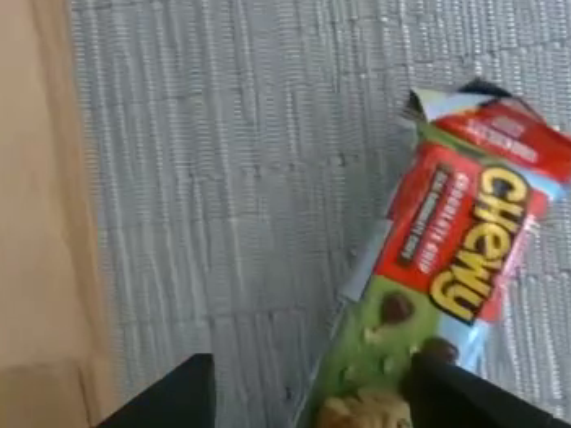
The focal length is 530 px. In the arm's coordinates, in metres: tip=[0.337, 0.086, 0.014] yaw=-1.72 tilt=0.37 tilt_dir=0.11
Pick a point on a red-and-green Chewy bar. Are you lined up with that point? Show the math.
Red-and-green Chewy bar: at (425, 321)
Where the gripper would land: (310, 365)
Gap right in the image ≈ 0.025 m
Gap up in the image ≈ 0.011 m
Image right, in the arm's axes = (cos(yaw), sin(yaw)) = (cos(-1.72), sin(-1.72)) = (-0.149, -0.989)
Image up, in the arm's axes = (-sin(yaw), cos(yaw)) = (0.989, -0.149)
Move = gap right * image right + gap up * image up = 0.025 * (-0.149, -0.989) + 0.011 * (0.989, -0.149) = (0.007, -0.026) m
New position = tip + move = (0.337, 0.086) + (0.007, -0.026) = (0.344, 0.060) m
Distance to move = sqrt(0.007^2 + (-0.026)^2) = 0.027 m
Lined up (within 0.02 m)? 0.027 >= 0.02, so no
